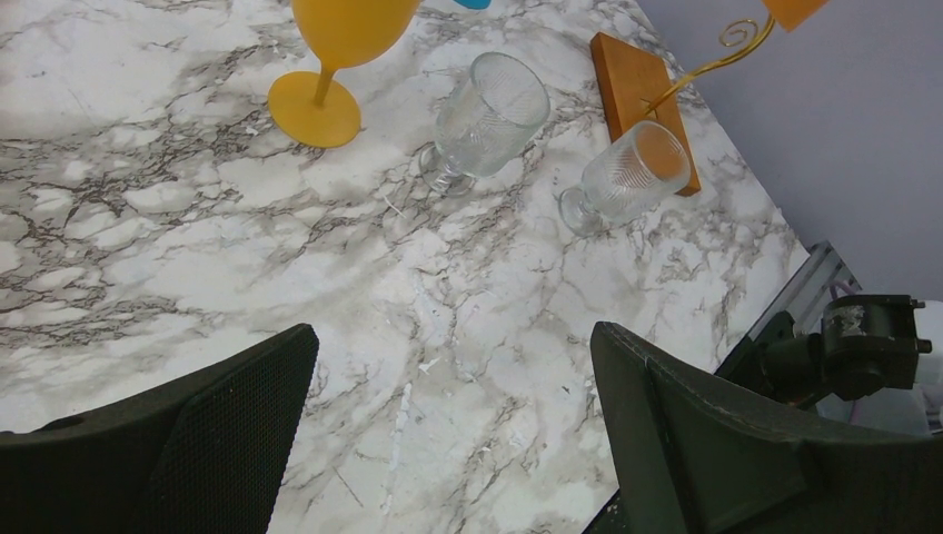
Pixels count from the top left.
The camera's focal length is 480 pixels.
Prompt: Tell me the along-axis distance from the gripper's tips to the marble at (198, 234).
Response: About 147 millimeters.

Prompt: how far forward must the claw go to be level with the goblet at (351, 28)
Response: 214 millimeters from the fingertips.

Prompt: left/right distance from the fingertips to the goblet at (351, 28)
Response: Around 65 millimeters left.

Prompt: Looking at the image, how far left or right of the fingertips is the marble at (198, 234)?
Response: Roughly 178 millimeters left for the marble at (198, 234).

